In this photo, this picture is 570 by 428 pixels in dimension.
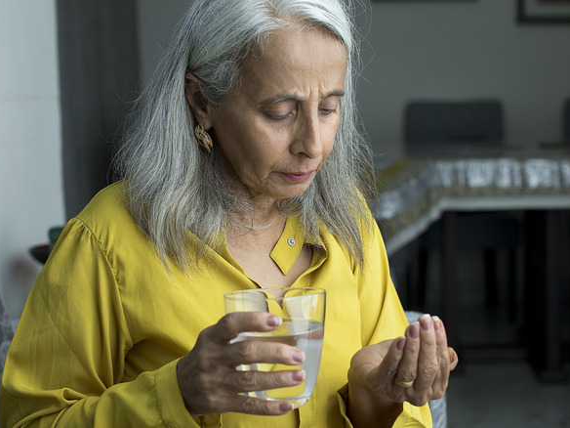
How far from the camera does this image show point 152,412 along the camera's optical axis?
943 mm

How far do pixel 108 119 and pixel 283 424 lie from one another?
140 inches

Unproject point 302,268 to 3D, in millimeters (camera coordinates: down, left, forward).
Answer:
(84, -26, 1213)

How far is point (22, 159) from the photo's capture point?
7.83 ft

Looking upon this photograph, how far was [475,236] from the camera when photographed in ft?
13.4

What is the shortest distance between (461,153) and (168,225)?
2.61 metres

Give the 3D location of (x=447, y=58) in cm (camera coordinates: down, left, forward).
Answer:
(-100, -104, 505)

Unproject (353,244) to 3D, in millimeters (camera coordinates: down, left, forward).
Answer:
(50, -111, 1271)

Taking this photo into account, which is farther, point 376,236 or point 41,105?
point 41,105

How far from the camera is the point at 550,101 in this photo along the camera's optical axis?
16.6 ft

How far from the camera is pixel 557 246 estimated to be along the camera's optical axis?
334cm

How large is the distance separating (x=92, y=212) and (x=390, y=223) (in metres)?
2.15

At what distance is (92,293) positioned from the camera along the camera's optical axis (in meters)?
1.07

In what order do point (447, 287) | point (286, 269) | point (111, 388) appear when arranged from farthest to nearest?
1. point (447, 287)
2. point (286, 269)
3. point (111, 388)

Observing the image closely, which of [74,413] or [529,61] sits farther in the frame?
[529,61]

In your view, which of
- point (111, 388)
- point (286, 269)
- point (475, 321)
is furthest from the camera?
point (475, 321)

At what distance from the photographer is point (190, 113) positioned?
1.18 m

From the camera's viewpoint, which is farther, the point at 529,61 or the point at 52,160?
the point at 529,61

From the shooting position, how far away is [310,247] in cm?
124

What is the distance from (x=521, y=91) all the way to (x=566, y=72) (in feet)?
0.97

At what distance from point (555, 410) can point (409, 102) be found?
2.55 m

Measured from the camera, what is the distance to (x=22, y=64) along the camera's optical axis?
2.37 metres

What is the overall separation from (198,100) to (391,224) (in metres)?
2.08
